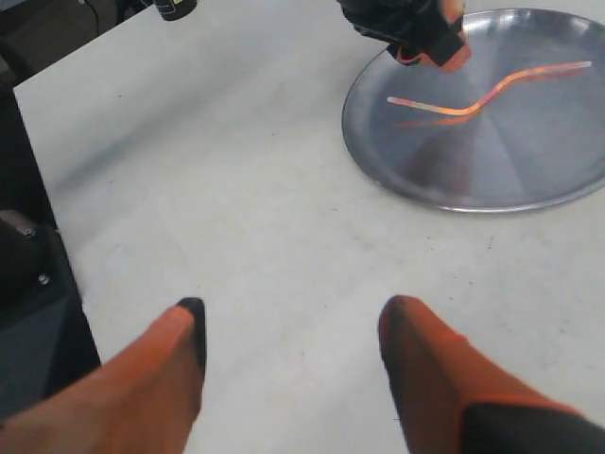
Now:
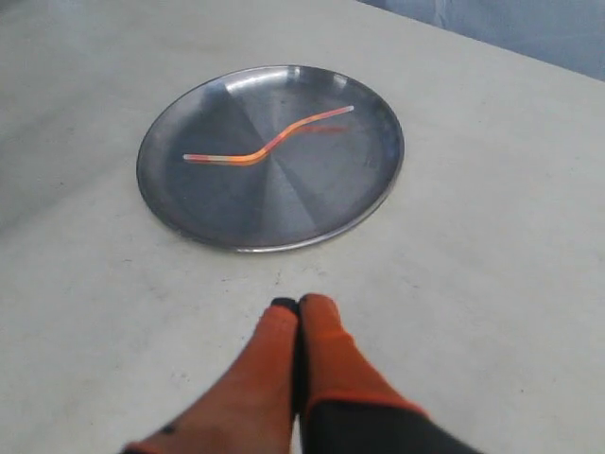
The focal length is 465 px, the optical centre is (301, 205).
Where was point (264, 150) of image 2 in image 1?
[477, 105]
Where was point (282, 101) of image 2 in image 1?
[503, 50]
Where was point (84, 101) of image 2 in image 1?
[292, 57]
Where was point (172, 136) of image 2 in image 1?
[376, 90]
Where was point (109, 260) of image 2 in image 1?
[316, 207]
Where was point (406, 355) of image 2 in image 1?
out of view
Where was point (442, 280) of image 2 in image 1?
out of view
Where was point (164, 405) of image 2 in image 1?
[369, 349]
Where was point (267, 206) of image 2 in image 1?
[478, 165]
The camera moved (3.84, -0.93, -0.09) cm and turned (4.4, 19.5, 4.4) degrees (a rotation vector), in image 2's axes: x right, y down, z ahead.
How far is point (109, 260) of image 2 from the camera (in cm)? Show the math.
Match in image 1: (316, 207)
Lens distortion: small
Without the rotation = (316, 207) rotated by (-4.4, -19.5, -4.4) degrees = (154, 249)
Shift in x = 154 − 109 = 45 px
Pixels from centre = 154 − 301 = -147 px
Depth = (focal length × move right − pixels from centre × move ahead) ÷ shift = (465 × 3.84 − (-147) × (-0.09)) ÷ 45 = (1785.6 − 13.23) ÷ 45 = 1772.37 ÷ 45 = 39.4 cm
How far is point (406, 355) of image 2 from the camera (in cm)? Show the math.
Match in image 1: out of view, so can't triangulate
Depth ≈ 33.5 cm
